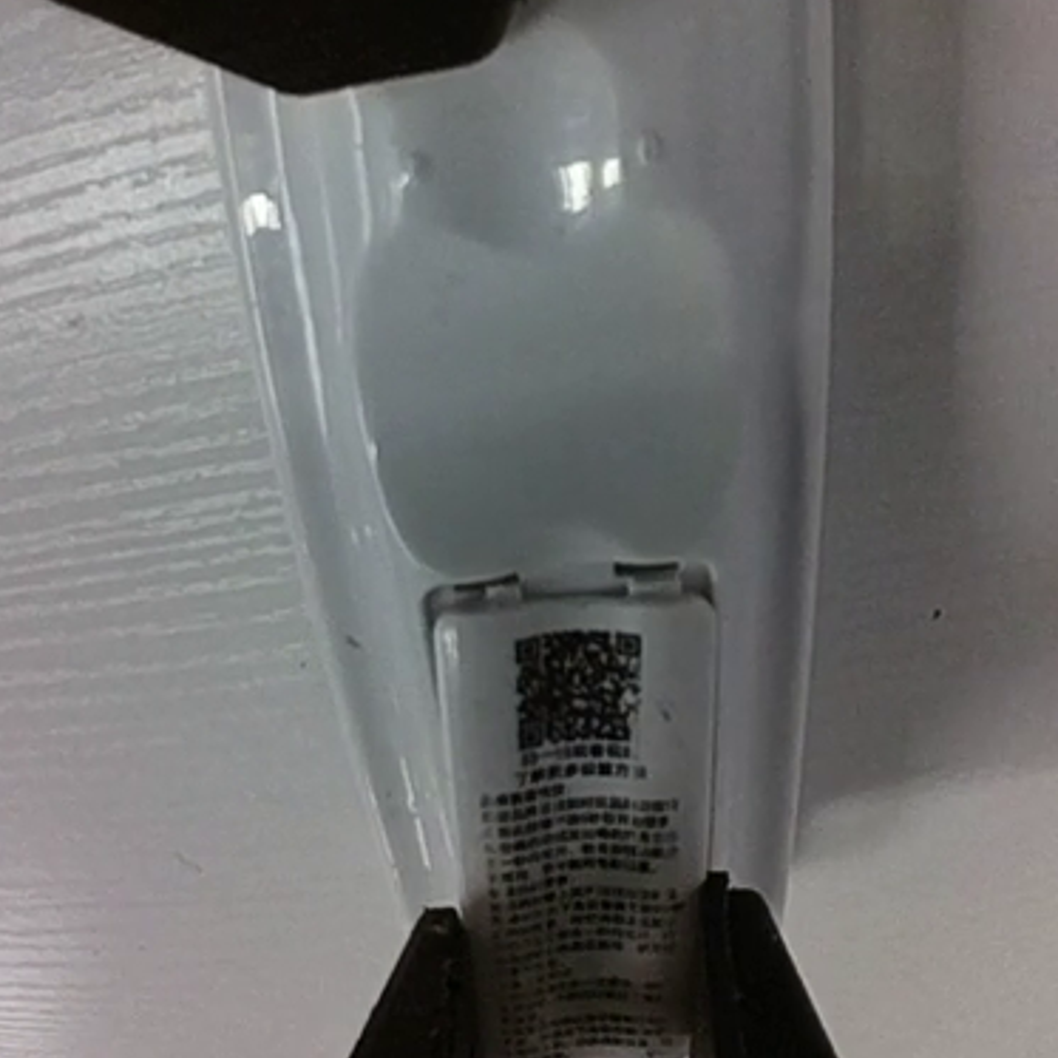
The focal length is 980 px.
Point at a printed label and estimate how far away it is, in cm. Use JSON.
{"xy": [582, 826], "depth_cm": 8.3}
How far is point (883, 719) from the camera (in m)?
0.120
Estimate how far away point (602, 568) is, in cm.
8.0
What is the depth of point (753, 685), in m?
0.108
